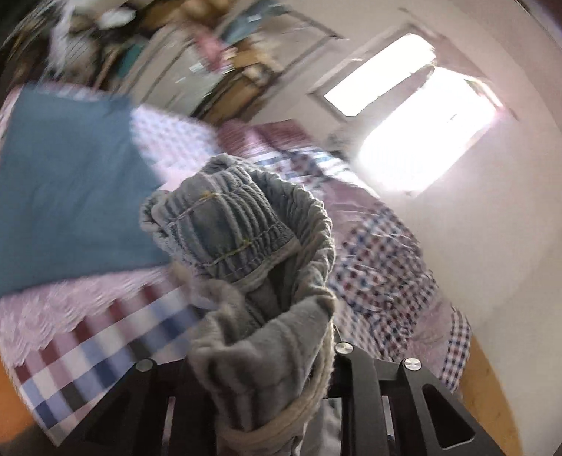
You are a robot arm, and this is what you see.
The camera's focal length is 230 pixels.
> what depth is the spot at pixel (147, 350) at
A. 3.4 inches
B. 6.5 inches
B. 6.5 inches
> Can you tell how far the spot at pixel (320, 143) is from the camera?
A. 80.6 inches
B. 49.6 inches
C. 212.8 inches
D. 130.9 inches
B. 49.6 inches
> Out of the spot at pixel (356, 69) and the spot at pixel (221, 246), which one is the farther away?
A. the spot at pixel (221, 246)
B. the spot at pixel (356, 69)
B. the spot at pixel (356, 69)
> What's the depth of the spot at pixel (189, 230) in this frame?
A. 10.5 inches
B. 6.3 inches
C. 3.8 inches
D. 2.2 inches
C. 3.8 inches
